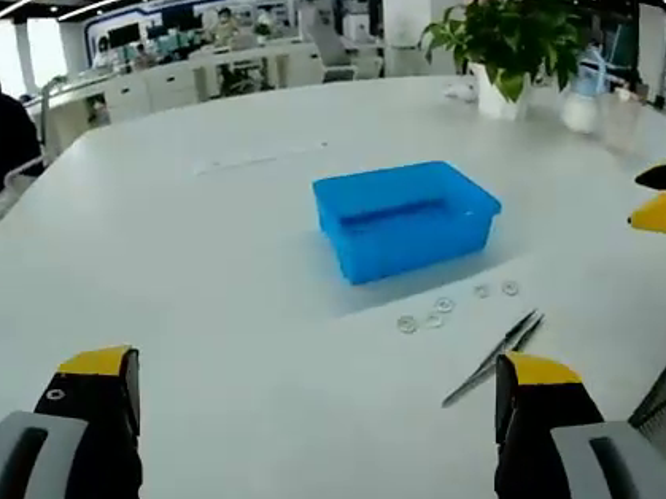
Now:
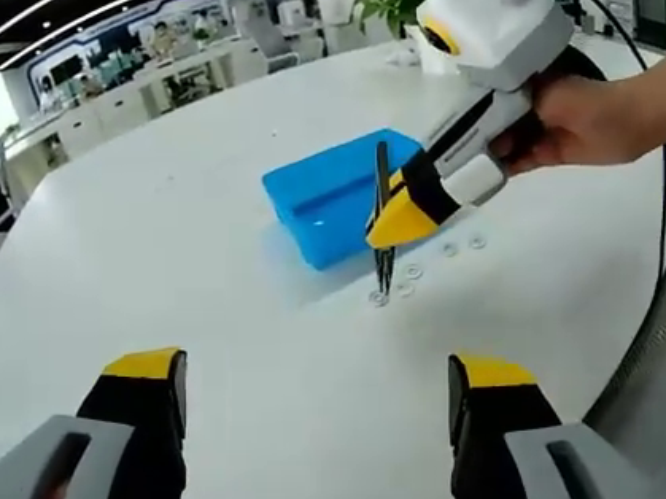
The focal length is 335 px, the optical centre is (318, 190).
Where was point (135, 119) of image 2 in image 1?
[184, 98]
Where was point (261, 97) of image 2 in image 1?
[313, 104]
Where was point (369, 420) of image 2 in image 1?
[376, 441]
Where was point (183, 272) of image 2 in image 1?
[214, 258]
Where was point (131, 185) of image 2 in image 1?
[173, 161]
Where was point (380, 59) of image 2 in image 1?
[438, 90]
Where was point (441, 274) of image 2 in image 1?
[470, 313]
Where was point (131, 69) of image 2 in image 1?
[187, 48]
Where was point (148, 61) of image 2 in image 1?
[206, 44]
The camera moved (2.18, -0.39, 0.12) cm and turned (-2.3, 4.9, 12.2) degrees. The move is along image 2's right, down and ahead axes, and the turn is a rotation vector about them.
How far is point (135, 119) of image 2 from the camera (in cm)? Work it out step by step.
In image 1: (184, 98)
Lens distortion: too large to triangulate
Depth by eye ≈ 229.2 cm
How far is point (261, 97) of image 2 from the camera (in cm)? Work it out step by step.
In image 1: (313, 104)
Lens distortion: small
With the camera's turn undone = (313, 104) rotated by (2.3, -4.9, -12.2) degrees = (264, 95)
Disparity in x = 264 − 261 = 3 px, too small to triangulate
Depth by eye ≈ 85.2 cm
